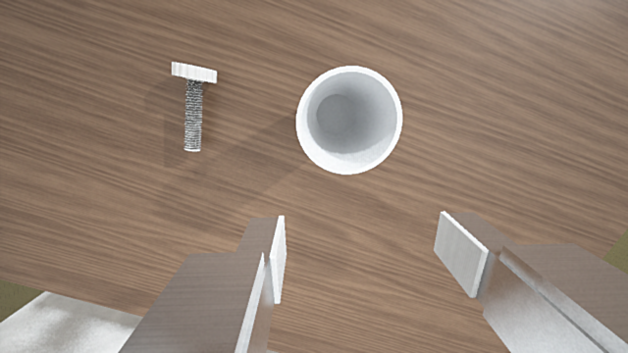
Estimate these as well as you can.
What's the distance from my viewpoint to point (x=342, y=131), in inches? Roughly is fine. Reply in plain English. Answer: From the viewpoint of this photo, point (x=342, y=131) is 10 in away.
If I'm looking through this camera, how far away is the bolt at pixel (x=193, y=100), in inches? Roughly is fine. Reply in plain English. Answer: From the viewpoint of this photo, the bolt at pixel (x=193, y=100) is 9 in away.
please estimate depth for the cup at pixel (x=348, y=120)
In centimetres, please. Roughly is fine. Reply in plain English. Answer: In camera coordinates, the cup at pixel (x=348, y=120) has a depth of 26 cm.
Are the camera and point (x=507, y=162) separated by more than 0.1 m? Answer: yes
